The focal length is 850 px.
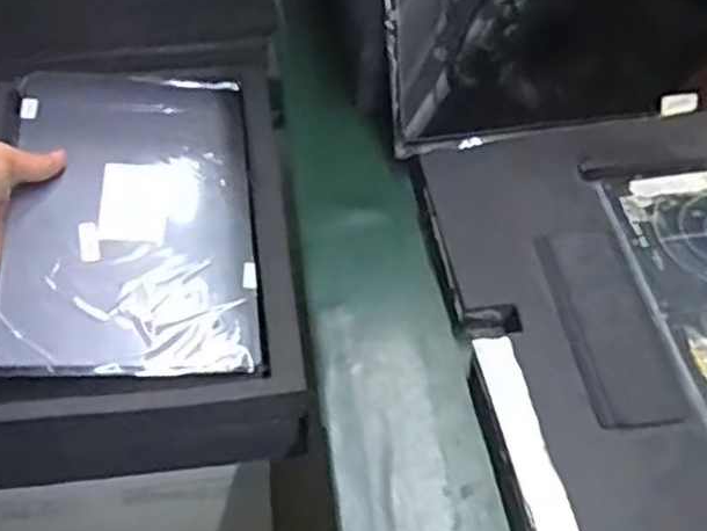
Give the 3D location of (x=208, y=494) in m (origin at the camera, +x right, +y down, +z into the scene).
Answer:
(-0.141, 0.219, 0.824)

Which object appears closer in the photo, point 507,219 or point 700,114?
point 507,219

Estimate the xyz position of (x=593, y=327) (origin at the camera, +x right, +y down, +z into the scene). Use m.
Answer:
(0.134, 0.034, 0.491)

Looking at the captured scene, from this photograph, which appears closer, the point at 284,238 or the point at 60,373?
the point at 60,373

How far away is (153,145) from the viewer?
0.600 m

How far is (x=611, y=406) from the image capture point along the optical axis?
0.467m

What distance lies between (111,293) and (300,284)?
118 mm

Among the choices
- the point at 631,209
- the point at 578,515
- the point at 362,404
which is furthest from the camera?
the point at 631,209

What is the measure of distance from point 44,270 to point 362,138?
227mm

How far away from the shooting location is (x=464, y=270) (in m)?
0.517

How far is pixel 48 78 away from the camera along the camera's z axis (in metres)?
0.603

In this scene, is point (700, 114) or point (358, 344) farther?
point (700, 114)

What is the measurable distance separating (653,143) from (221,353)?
12.22 inches

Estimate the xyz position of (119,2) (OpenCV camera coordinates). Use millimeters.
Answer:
(-165, -186, 587)

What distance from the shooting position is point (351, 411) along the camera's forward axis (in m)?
0.484

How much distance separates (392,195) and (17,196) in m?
0.245

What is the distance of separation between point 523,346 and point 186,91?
12.52 inches

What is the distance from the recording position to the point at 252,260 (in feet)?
1.876

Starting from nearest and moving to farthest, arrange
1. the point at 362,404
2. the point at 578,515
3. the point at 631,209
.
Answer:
the point at 578,515
the point at 362,404
the point at 631,209

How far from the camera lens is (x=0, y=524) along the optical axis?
0.795 metres

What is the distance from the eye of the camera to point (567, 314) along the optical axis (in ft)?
1.629

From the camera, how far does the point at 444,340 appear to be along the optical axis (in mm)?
508

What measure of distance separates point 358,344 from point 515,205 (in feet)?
0.438
